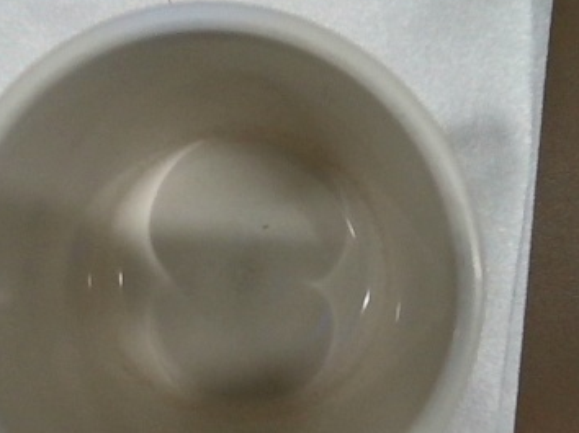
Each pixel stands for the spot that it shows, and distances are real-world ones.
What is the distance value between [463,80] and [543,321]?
0.07 metres

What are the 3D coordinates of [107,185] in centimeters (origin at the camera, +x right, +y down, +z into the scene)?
(-4.6, -0.8, 15.9)

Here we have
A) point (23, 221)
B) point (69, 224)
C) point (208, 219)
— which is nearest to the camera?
point (23, 221)

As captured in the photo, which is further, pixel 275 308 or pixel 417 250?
pixel 275 308

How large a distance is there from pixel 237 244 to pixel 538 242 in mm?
91

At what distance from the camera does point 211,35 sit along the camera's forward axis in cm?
12.6

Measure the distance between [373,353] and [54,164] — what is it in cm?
9.4

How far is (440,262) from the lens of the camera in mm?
145

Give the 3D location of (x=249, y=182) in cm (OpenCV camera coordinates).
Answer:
(-1.1, -0.9, 17.5)

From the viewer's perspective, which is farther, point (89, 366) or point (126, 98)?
point (89, 366)

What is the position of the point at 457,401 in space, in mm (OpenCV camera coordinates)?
(32, 35, 119)

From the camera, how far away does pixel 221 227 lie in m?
0.18

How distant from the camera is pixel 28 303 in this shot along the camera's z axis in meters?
0.14

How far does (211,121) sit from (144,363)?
7.1 centimetres

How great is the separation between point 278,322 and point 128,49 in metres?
0.09

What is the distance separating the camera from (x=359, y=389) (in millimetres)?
161

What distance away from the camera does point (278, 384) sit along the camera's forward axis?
0.18 metres

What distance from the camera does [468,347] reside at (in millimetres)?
127

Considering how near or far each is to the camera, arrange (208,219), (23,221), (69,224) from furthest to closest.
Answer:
(208,219), (69,224), (23,221)

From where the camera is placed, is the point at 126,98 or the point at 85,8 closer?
the point at 126,98

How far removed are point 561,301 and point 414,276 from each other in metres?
0.06

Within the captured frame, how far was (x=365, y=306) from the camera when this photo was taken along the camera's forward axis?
0.18 meters

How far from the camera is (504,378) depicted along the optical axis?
18.4cm
